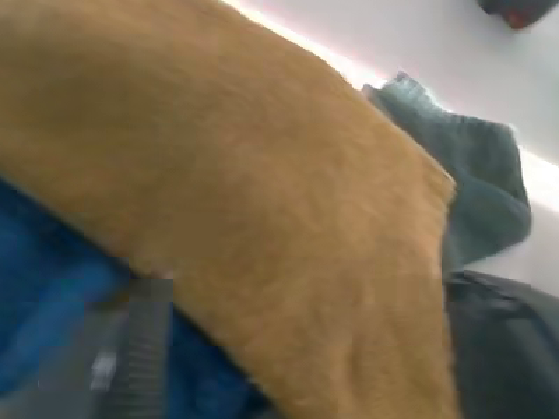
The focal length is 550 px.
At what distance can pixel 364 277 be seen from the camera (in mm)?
128

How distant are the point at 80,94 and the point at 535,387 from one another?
9.9cm

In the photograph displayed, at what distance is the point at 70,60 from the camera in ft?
0.376

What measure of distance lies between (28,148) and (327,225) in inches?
2.64

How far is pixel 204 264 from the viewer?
11.5 centimetres

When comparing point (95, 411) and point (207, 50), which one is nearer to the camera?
point (95, 411)

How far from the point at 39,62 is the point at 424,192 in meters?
0.105

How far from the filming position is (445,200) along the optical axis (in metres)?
0.170

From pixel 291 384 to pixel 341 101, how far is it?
0.074 m

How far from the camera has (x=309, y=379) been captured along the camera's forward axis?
0.114 metres

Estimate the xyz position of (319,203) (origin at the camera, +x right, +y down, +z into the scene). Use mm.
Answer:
(9, -1, 127)

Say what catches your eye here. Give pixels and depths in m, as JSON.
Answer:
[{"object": "mustard sock", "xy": [194, 193], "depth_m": 0.116}]

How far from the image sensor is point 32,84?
0.374ft

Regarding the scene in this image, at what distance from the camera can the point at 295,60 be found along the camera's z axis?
142 mm

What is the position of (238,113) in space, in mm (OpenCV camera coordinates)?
(-9, -21, 125)

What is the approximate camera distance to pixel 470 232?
0.229 metres

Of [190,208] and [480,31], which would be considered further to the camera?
[480,31]
